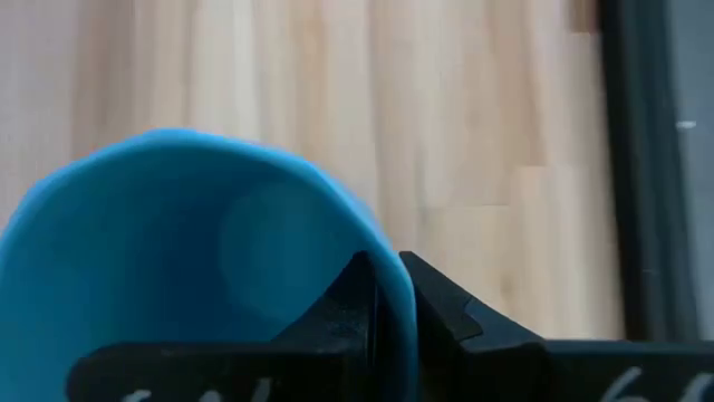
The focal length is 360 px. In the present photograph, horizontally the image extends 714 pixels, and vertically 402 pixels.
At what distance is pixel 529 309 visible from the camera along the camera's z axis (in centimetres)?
19.0

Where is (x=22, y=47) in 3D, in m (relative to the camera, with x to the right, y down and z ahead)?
(-0.153, -0.071, 0.166)

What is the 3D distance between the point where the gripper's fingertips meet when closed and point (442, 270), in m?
0.085

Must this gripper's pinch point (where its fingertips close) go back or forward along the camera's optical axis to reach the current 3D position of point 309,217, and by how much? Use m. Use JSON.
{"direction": "forward", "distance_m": 0.042}

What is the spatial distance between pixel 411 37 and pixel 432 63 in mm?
18

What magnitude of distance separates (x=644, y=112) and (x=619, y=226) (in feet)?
0.205

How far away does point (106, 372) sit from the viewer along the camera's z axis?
3.5 centimetres

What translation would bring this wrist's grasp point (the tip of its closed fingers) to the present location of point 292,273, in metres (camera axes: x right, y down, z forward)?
(-0.037, 0.011, 0.046)

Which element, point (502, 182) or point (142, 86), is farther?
point (502, 182)

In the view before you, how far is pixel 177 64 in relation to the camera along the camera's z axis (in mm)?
175

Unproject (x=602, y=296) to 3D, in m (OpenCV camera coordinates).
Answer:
(0.136, 0.051, 0.197)

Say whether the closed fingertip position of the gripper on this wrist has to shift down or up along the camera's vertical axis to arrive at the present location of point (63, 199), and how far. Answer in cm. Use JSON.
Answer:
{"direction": "up", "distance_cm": 1.9}

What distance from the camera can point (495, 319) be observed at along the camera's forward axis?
6.6 centimetres

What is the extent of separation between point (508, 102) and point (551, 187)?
5.2 centimetres

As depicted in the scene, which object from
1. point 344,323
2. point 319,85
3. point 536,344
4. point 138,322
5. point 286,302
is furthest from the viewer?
point 319,85

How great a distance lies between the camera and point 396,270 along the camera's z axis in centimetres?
7.7

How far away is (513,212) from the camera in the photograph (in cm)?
19.3

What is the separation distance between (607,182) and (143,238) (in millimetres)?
229

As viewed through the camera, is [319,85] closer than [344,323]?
No

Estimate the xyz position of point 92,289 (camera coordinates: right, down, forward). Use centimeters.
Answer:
(-7.5, 2.5, 10.2)

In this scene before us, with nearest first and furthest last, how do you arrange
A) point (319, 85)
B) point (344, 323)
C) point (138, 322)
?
point (344, 323) → point (138, 322) → point (319, 85)

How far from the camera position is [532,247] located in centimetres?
19.3

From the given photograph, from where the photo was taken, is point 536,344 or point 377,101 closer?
point 536,344

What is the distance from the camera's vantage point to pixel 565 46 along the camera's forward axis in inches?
8.10

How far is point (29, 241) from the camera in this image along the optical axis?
82 millimetres

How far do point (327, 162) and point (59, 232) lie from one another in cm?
11.3

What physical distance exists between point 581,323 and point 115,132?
0.255m
